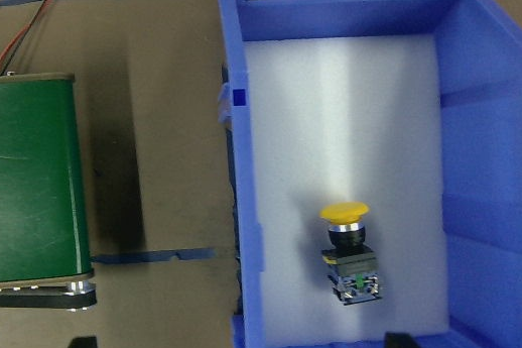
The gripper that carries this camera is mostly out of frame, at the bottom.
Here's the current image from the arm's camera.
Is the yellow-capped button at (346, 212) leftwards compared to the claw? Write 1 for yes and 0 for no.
0

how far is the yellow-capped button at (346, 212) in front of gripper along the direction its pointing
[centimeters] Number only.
21.8

